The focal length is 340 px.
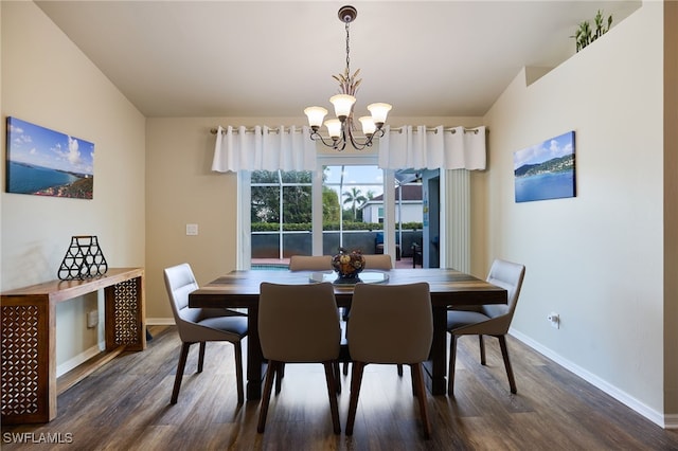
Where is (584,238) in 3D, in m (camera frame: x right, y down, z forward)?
(1.81, 0.10, 2.54)

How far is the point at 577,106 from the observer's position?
102 inches

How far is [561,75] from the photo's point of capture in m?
2.74

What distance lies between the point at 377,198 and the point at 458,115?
1311 mm

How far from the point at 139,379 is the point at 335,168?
2745mm

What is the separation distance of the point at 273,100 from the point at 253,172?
2.86 ft

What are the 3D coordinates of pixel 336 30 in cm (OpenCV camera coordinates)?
(-2, -156, 274)

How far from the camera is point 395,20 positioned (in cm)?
266

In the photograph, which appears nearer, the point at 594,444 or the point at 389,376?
the point at 594,444

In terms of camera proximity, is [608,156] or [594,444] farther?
[608,156]

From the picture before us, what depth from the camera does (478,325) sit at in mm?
2275

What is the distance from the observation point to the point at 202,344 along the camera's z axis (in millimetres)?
2580

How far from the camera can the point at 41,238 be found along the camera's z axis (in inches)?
96.7

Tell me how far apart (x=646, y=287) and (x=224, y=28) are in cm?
341

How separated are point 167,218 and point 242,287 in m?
2.20

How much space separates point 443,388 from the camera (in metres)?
2.34

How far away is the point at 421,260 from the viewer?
4.56 metres

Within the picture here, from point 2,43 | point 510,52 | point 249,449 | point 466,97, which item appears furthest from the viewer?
point 466,97

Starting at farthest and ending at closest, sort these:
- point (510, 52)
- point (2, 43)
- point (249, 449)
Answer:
point (510, 52) → point (2, 43) → point (249, 449)

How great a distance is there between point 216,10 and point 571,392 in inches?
146

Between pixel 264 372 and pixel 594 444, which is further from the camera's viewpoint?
pixel 264 372

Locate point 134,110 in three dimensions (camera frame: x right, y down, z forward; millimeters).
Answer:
(-2161, -1212, 3629)

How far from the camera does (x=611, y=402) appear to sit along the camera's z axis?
2.19 m
